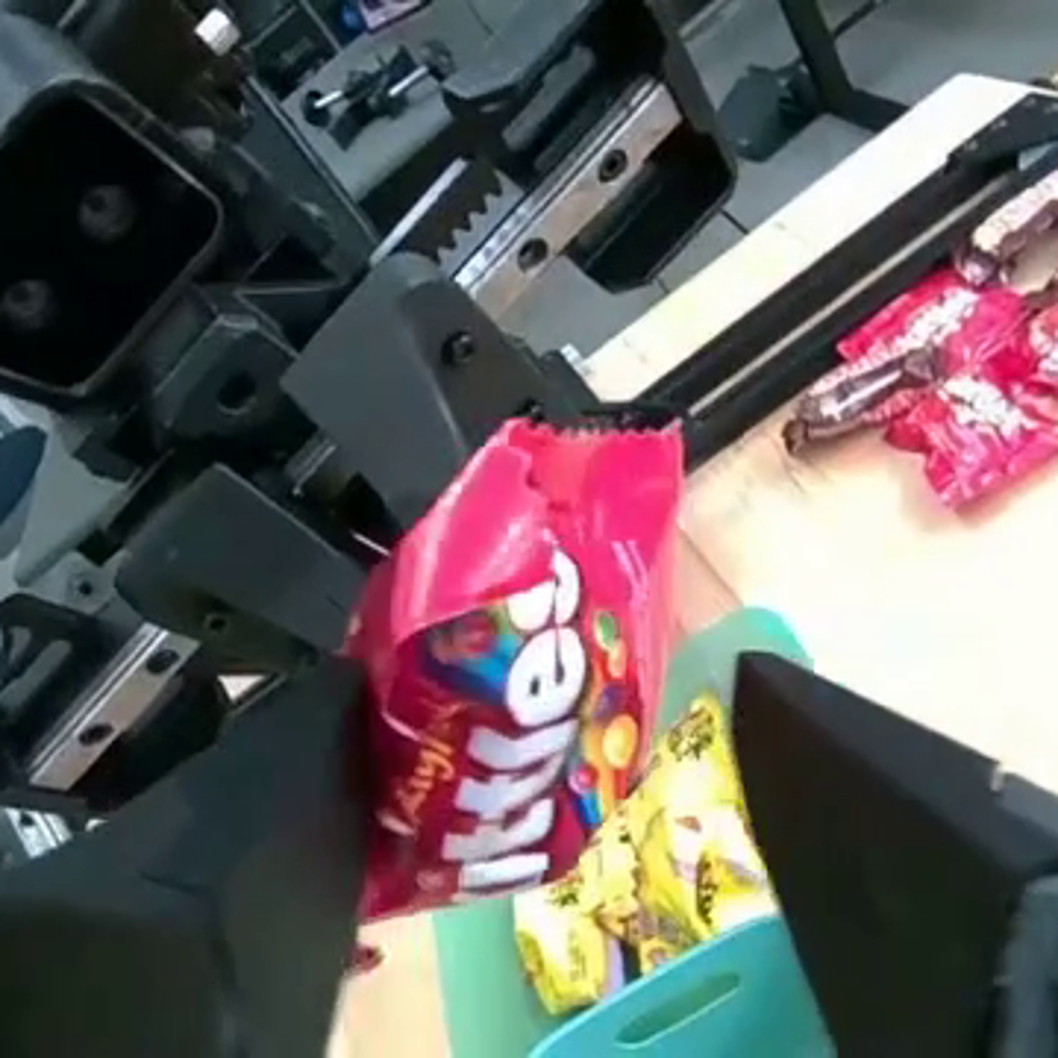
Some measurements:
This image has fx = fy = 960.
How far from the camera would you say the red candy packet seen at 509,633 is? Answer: 8.9 centimeters
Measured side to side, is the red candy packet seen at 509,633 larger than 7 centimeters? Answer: no
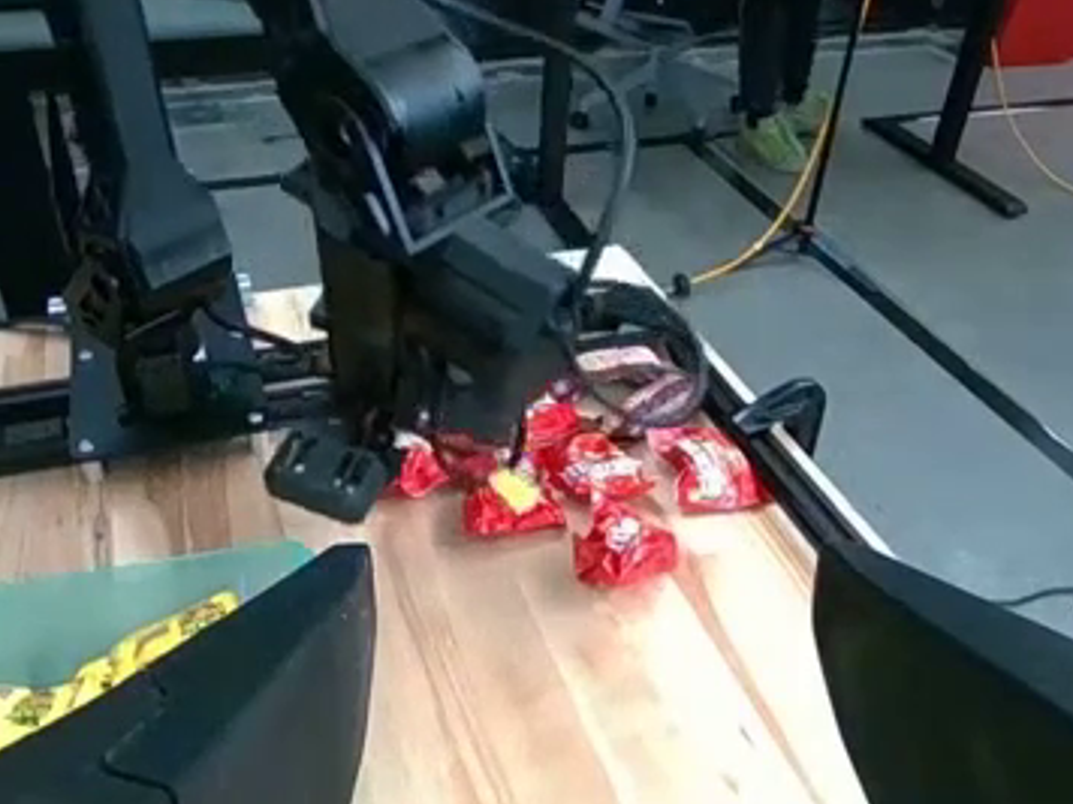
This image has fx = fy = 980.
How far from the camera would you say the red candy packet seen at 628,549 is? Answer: 57.0 centimeters
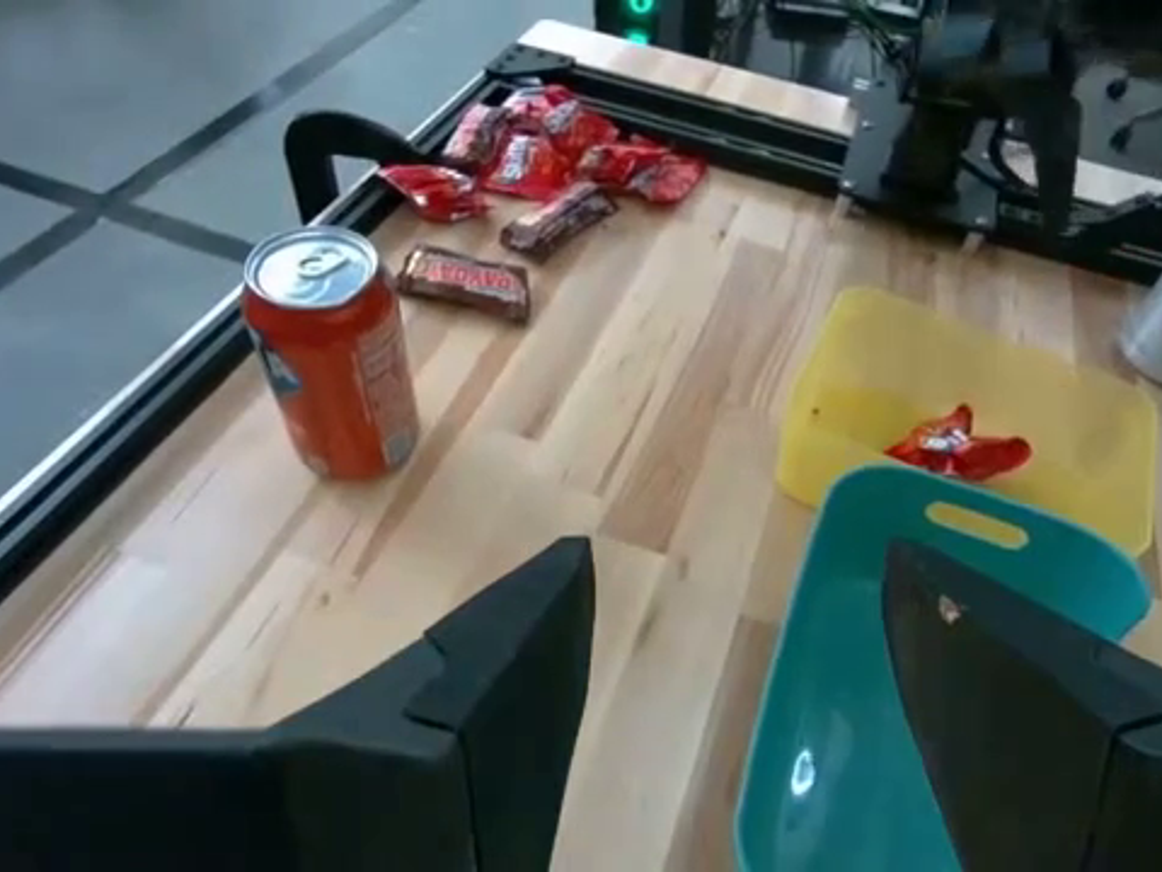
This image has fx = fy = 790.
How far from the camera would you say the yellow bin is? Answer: 48.5 centimeters
